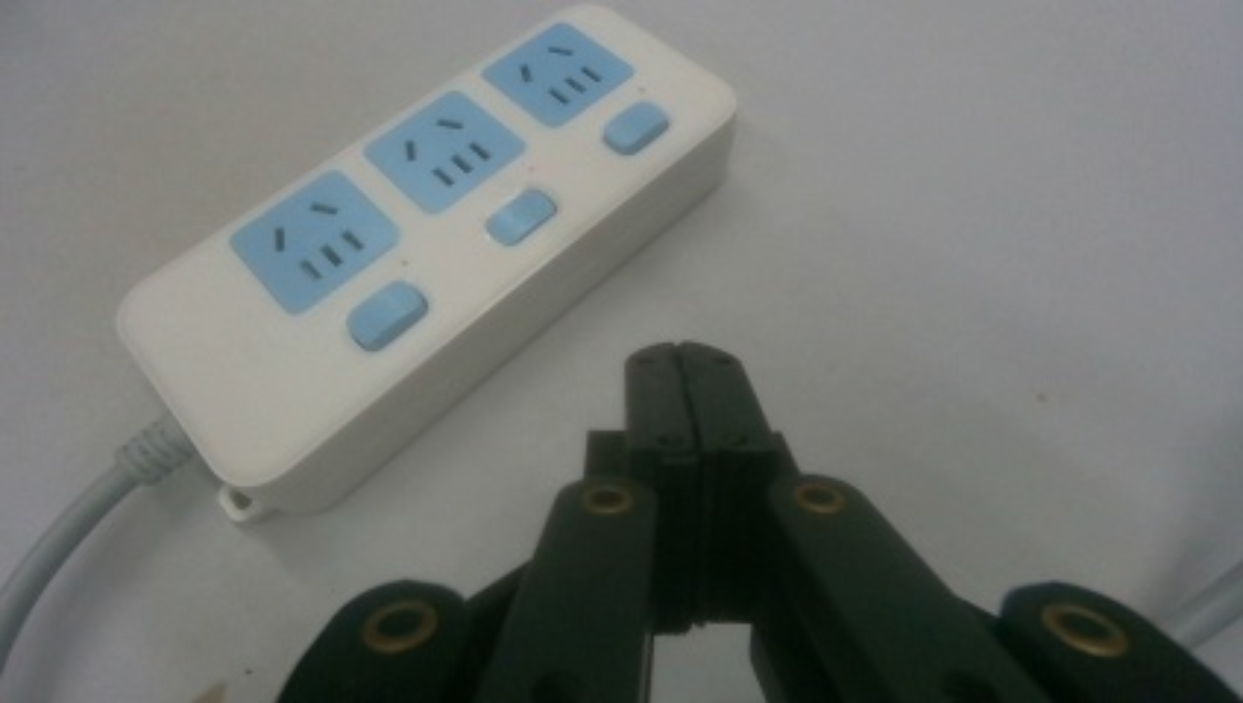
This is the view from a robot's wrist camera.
How much length does the power strip have?
Looks like 16.6 cm.
